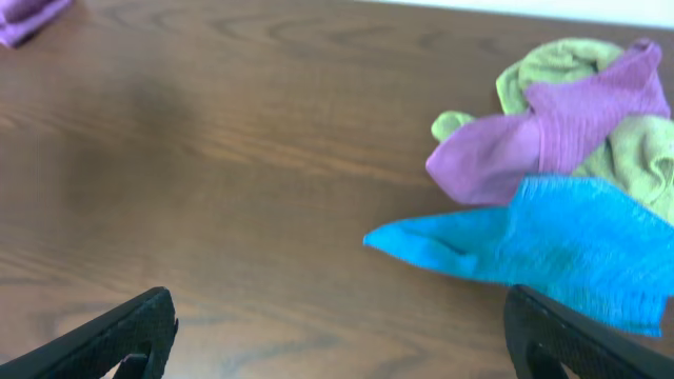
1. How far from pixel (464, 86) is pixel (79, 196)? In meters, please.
Somewhere around 0.52 meters.
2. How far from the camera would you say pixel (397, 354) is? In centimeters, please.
Estimated at 32 centimeters.
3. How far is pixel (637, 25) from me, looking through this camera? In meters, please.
0.54 meters from the camera.
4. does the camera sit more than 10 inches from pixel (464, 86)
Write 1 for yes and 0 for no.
1
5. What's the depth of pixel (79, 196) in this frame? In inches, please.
16 inches from the camera.
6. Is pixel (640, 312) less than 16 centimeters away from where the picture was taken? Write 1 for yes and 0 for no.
0
